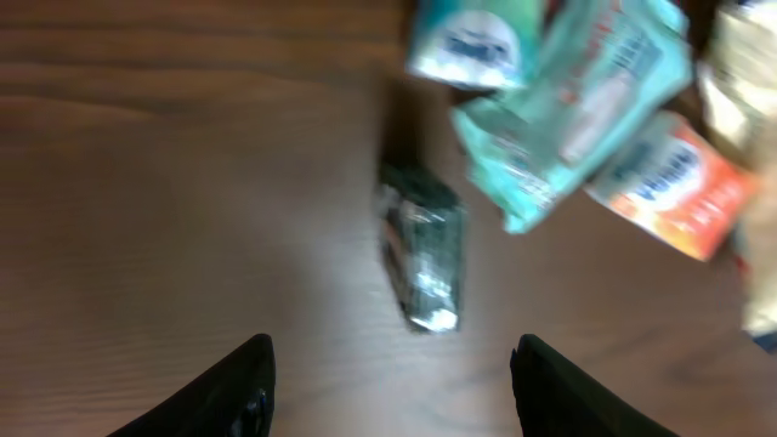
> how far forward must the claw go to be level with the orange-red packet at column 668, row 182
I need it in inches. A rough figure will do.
4 in.
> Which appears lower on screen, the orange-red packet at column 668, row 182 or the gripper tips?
The gripper tips.
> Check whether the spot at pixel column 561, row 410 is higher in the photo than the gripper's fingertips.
No.
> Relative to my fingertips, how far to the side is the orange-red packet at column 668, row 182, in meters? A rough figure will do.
0.13 m right.
